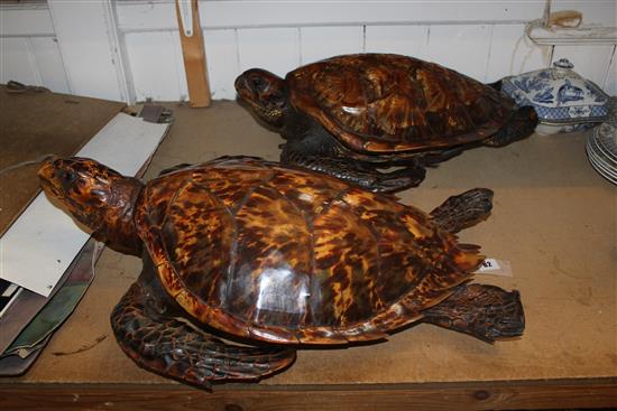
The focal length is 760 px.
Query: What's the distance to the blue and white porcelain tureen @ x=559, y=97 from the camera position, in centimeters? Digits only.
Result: 172.0
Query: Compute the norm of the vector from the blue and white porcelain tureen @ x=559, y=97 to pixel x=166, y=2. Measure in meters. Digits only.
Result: 0.955
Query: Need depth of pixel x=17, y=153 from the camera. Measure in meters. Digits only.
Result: 1.563
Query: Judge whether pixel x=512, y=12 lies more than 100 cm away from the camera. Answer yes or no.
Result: yes
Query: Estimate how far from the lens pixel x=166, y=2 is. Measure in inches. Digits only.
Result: 72.2
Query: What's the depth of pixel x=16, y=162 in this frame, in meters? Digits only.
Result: 1.533
